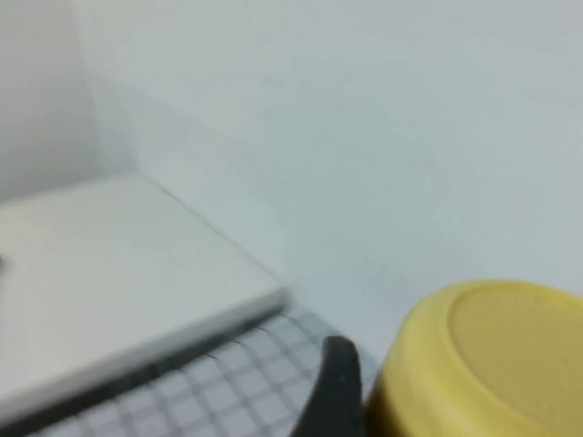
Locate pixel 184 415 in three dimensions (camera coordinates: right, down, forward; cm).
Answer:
(-10.1, 19.3, 56.0)

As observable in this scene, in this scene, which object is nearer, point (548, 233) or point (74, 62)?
point (548, 233)

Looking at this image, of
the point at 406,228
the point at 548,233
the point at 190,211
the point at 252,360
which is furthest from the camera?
the point at 190,211

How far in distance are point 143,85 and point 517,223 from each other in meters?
0.633

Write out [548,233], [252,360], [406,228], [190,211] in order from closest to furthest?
[548,233] → [406,228] → [252,360] → [190,211]

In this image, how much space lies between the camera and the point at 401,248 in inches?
19.77

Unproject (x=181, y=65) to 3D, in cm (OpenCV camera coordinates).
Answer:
(-13.4, -21.2, 72.7)

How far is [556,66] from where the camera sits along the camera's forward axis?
33.6cm

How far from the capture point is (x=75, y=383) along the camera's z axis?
1.897 ft

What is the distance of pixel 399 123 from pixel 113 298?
421mm

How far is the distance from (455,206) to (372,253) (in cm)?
11.9

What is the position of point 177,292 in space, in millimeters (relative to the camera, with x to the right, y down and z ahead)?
(-134, 84, 690)

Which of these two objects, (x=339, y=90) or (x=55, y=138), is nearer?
(x=339, y=90)

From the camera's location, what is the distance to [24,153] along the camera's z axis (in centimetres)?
101.5

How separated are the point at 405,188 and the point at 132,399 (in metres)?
0.353

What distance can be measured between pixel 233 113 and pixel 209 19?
0.351 feet

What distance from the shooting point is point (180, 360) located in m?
0.637

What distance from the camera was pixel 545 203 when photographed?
376 mm

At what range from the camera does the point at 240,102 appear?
0.640 m

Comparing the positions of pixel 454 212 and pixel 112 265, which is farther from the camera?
pixel 112 265

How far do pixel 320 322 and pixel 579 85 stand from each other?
41.4 cm

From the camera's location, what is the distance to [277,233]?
67.4 cm

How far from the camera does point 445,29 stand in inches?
15.31
